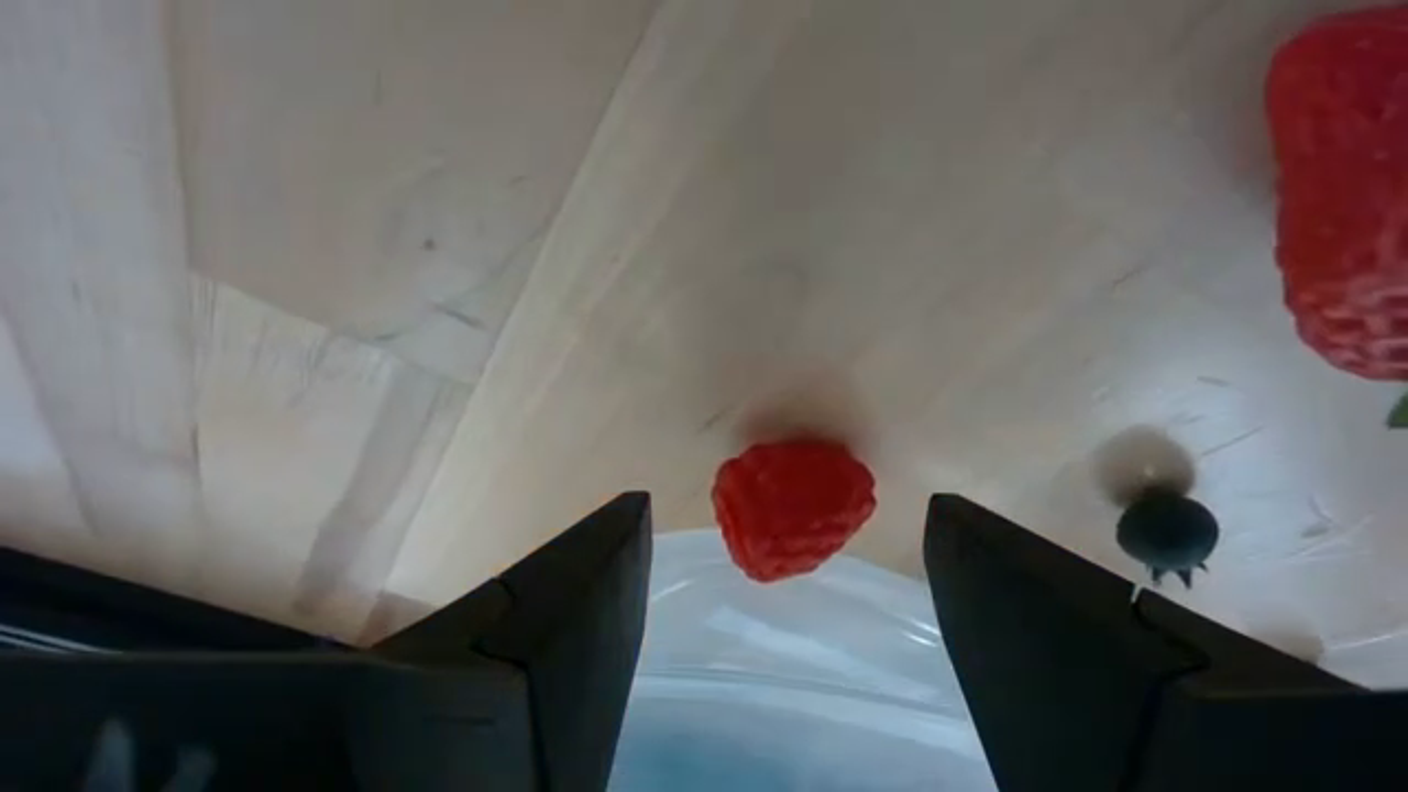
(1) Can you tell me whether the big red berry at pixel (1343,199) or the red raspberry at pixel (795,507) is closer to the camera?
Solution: the big red berry
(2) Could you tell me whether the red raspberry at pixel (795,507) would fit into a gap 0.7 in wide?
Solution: no
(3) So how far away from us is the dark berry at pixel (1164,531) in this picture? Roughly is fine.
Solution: ~12 cm
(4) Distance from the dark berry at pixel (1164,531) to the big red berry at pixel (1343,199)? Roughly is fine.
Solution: ~8 cm
